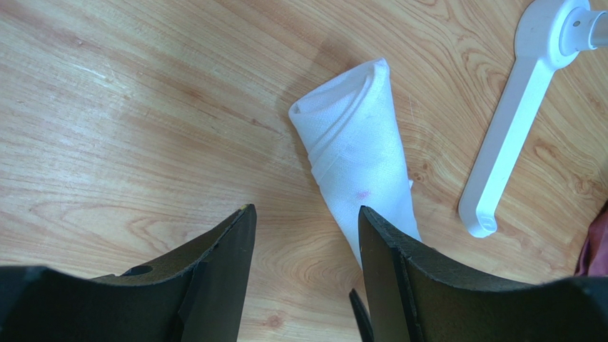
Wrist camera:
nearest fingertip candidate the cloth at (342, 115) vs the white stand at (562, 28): cloth
